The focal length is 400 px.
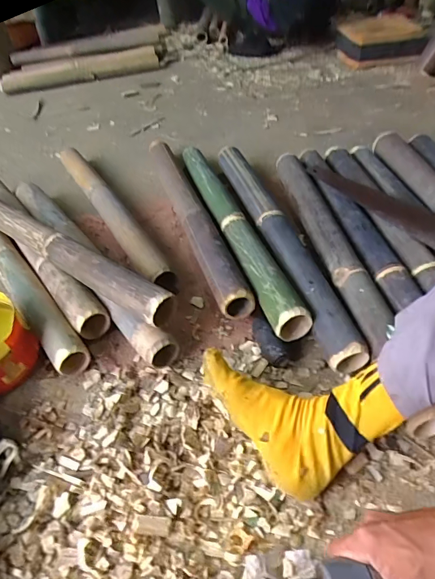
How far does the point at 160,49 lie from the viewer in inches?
74.27

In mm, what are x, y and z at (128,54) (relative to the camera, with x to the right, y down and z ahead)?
(-377, -995, 1712)

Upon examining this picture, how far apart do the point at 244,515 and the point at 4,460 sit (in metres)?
0.325

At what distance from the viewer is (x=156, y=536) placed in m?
0.454

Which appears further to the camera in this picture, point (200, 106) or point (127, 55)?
point (127, 55)

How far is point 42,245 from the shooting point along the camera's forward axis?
711 millimetres

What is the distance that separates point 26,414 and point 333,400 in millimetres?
434

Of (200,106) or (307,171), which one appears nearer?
(307,171)

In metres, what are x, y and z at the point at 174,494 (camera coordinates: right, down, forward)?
(-0.052, 0.249, 0.491)

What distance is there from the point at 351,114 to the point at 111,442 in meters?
1.139

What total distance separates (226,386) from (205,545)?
176 mm

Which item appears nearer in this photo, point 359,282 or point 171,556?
point 171,556

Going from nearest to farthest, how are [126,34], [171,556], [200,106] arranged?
[171,556], [200,106], [126,34]

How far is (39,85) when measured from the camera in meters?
1.753

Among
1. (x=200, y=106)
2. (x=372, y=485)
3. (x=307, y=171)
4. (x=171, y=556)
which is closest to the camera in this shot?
(x=171, y=556)

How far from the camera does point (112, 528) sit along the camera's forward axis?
1.533ft

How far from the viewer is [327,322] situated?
0.598 m

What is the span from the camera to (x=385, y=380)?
45.7cm

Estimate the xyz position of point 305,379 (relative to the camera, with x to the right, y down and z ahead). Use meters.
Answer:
(0.129, 0.134, 0.599)

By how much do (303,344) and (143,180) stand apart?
2.117 ft

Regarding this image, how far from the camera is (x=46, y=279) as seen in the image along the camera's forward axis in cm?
72.7

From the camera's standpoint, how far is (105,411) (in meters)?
0.575

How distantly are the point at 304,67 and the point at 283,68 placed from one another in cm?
9.0
